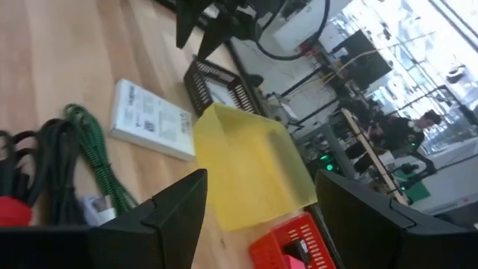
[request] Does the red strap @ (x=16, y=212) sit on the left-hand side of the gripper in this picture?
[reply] yes
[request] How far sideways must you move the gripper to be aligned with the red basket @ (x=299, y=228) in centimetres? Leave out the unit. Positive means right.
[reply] 9.7
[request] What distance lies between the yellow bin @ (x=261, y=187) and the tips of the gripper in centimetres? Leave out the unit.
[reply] 37.3
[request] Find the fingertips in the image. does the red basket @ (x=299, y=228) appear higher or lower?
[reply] lower
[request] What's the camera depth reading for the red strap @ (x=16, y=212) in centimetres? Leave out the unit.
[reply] 15.9
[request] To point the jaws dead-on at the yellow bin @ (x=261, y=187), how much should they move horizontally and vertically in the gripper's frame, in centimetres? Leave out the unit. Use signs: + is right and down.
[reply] 3.1, 20.5
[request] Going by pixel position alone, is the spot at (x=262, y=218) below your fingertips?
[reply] yes
